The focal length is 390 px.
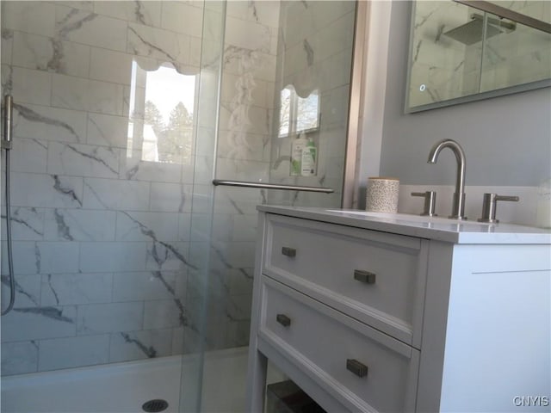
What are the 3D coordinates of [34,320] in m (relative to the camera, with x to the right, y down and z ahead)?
(-1.23, 0.58, 2.00)

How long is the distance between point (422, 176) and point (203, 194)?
0.86m

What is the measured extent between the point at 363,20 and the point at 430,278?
138 centimetres

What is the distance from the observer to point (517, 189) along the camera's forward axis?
1135mm

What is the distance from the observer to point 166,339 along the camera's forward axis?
228 centimetres

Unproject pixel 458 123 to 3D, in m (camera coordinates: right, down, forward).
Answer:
(0.62, -0.28, 1.33)

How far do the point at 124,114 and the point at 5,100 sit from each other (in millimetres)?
525

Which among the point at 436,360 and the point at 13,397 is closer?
the point at 436,360

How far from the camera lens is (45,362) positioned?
203 centimetres

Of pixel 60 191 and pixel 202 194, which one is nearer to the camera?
pixel 202 194

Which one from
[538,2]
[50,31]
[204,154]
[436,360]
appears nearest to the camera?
[436,360]

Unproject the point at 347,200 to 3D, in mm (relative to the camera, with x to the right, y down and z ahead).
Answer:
(314, -28, 1719)

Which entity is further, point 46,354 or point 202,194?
point 46,354

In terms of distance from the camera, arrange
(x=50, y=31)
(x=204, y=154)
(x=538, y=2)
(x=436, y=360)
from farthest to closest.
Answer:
1. (x=50, y=31)
2. (x=204, y=154)
3. (x=538, y=2)
4. (x=436, y=360)

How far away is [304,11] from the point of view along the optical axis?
80.9 inches

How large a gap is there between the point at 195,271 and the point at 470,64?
1.36 meters

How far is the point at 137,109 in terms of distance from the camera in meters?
2.12

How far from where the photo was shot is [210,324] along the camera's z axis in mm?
1716

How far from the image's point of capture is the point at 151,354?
2.24m

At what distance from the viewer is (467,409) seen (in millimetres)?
691

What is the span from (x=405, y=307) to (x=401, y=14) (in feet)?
4.41

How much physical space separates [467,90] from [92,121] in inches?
69.0

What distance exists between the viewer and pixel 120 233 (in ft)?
7.03
